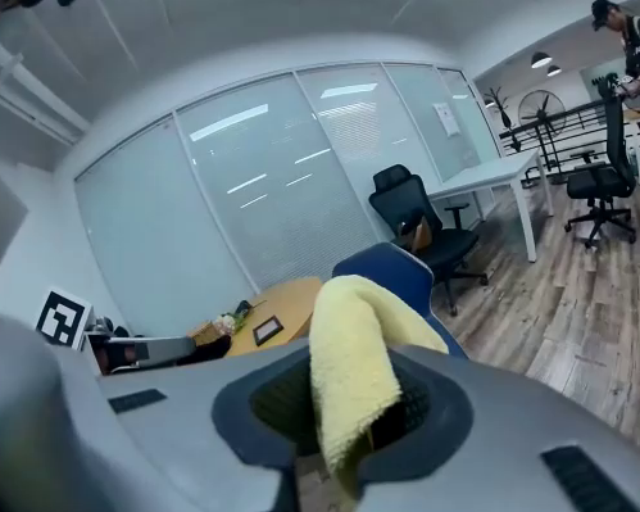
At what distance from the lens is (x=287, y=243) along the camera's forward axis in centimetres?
142.9

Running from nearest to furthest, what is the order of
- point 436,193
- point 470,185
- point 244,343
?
point 244,343 < point 470,185 < point 436,193

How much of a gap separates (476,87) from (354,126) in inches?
108.10

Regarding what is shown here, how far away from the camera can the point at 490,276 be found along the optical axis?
1.167m

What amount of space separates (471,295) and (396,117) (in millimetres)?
1819

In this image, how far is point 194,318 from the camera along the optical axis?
1.293 metres

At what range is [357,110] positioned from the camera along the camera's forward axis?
1467 millimetres

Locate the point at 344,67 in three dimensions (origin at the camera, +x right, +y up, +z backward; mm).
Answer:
(170, 1851, -1398)

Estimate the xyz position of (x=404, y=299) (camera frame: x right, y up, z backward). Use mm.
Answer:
(337, -182, -728)

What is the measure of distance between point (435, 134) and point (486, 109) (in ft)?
5.683

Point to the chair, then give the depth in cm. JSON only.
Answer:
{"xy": [398, 272], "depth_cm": 72.8}

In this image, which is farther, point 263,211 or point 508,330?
point 263,211

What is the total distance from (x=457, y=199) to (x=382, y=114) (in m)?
1.275

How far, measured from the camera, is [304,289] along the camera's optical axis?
3.163ft

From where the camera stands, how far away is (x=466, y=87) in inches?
74.49

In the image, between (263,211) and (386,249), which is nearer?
(386,249)

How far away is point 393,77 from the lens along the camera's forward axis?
1532 mm

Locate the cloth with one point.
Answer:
(350,377)

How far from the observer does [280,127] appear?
1329mm
